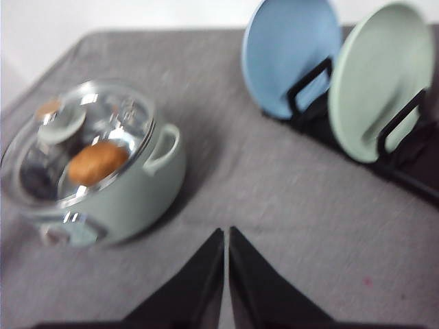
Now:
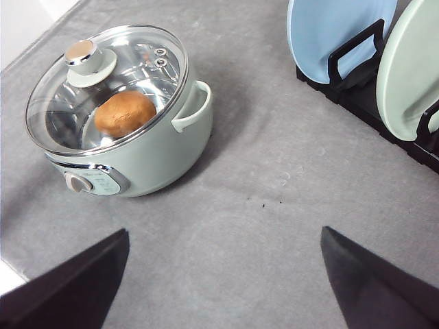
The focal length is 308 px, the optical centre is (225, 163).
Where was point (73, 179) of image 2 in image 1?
[48, 232]
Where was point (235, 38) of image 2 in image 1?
[203, 85]
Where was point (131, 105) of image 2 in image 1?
[103, 155]
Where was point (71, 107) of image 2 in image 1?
[45, 163]
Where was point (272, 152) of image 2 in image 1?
[247, 185]
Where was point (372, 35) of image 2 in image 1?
[324, 71]
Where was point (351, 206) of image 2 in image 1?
[327, 229]
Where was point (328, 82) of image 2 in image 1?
[290, 116]
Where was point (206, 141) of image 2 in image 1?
[181, 182]
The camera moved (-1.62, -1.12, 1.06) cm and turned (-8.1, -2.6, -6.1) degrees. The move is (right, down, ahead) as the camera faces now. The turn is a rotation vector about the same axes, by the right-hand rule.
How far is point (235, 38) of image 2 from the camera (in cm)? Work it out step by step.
Match in image 1: (203, 85)
Lens distortion: small
Corrected for the turn = (203, 85) rotated by (8.1, 2.6, 6.1) degrees = (227, 36)
Parallax in x = 227 - 235 = -8 px, too small to triangulate
Depth by eye ~ 63.9 cm
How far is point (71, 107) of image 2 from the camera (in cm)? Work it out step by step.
Match in image 1: (45, 163)
Lens distortion: small
Corrected for the turn = (45, 163) rotated by (8.1, 2.6, 6.1) degrees = (64, 101)
Parallax in x = 64 - 71 = -7 px, too small to triangulate
Depth by eye ~ 50.6 cm
